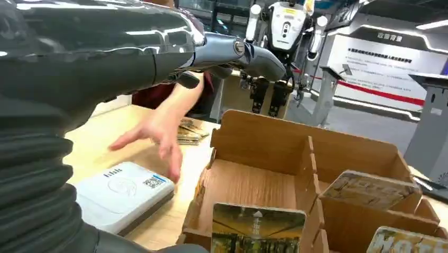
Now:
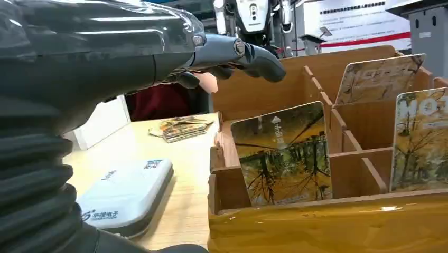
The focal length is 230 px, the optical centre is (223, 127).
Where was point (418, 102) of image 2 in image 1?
[395, 240]
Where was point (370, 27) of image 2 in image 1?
[389, 79]
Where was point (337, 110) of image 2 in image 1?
[321, 201]
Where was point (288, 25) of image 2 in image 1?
[314, 54]
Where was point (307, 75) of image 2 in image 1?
[308, 146]
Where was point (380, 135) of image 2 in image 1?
[352, 238]
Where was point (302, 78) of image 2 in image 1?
[302, 145]
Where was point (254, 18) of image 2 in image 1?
[284, 36]
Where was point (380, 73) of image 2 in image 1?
[373, 186]
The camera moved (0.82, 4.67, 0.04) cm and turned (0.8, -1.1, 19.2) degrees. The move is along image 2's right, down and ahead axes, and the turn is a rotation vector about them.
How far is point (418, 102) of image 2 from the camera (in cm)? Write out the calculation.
Same point in image 1: (395, 240)
Lens distortion: small
Corrected for the turn = (395, 240) rotated by (-0.8, 1.1, -19.2) degrees = (432, 181)
Disparity in y = 181 - 102 = 79 px
Pixels from centre = 181 - 127 = 54 px
Depth = (focal length · move down - pixels from centre · move ahead) / disparity = (230 · 4.67 - 54 · 0.04) / 79 = (1074.1 - 2.16) / 79 = 1071.94 / 79 = 13.6 cm
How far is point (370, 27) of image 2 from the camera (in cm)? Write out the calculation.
Same point in image 1: (389, 79)
Lens distortion: small
Corrected for the turn = (389, 79) rotated by (-0.8, 1.1, -19.2) degrees = (370, 29)
Disparity in y = 29 - 27 = 2 px, too small to triangulate
Estimated depth ≈ 570.5 cm
